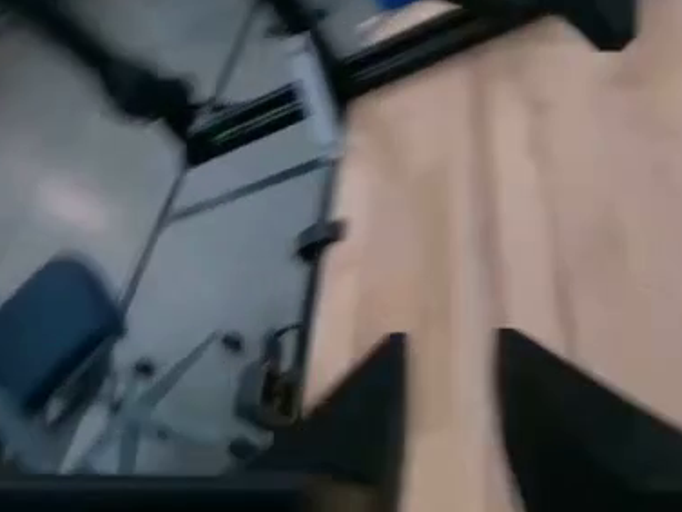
Nearer to camera: the point at x=588, y=267, or the point at x=367, y=184? Use a full sentence.
Between the point at x=588, y=267 and the point at x=367, y=184, the one closer to the camera is the point at x=588, y=267.
Nearer to camera: the point at x=38, y=438, or the point at x=135, y=413? Use a full sentence.
Between the point at x=38, y=438 and the point at x=135, y=413, the one closer to the camera is the point at x=38, y=438.
Nearer to camera: the point at x=487, y=128, or the point at x=291, y=124? Use a full sentence.
Between the point at x=487, y=128 and the point at x=291, y=124, the one closer to the camera is the point at x=487, y=128.
What distance is the point at x=57, y=278 from the camera at? Report lengths in centimetres. Use a full sentence.
The distance between the lens and the point at x=57, y=278 is 159.6 cm.
